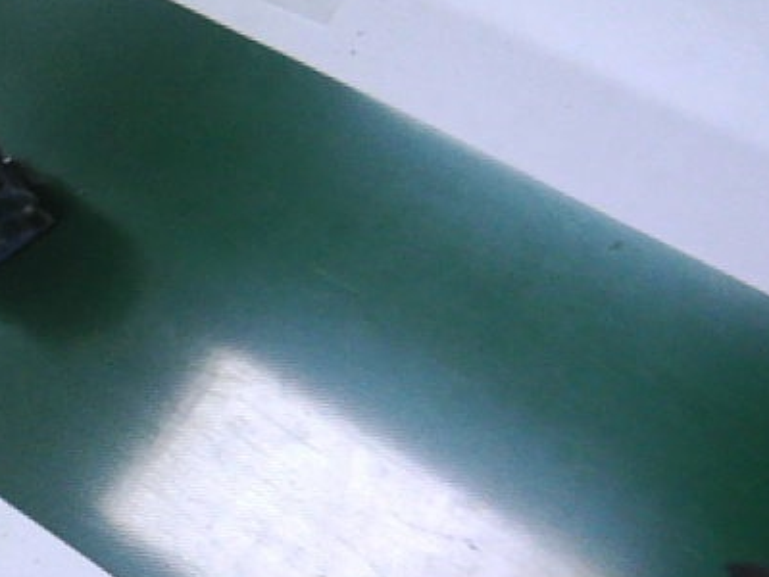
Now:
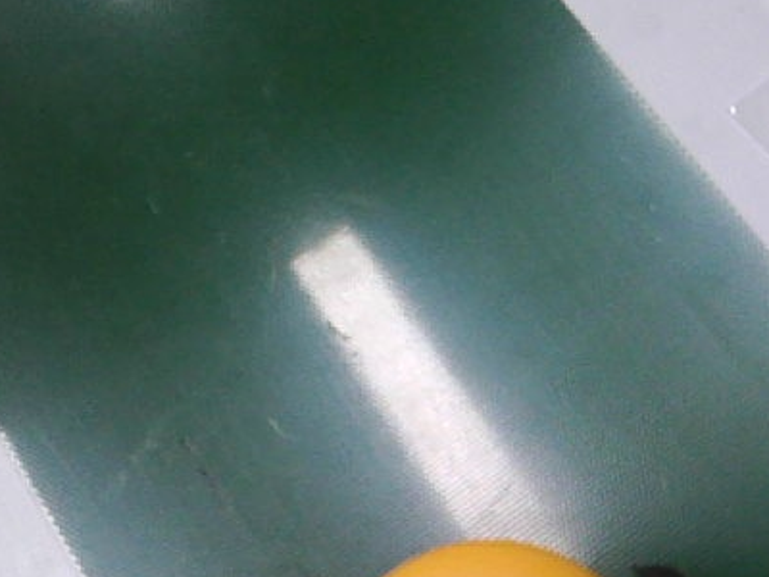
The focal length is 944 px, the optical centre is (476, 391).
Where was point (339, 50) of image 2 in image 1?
out of view
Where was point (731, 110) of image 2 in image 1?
out of view
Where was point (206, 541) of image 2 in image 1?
out of view
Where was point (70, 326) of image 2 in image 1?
out of view
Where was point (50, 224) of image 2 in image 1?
out of view
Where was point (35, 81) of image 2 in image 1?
out of view
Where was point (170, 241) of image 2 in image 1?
out of view
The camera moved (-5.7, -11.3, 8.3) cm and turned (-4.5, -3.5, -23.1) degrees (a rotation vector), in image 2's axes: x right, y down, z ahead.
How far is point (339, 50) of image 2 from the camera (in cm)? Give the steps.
Match in image 1: out of view, so can't triangulate
Depth ≈ 20.7 cm
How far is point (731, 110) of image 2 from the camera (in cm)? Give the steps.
Match in image 1: out of view, so can't triangulate
Depth ≈ 27.1 cm
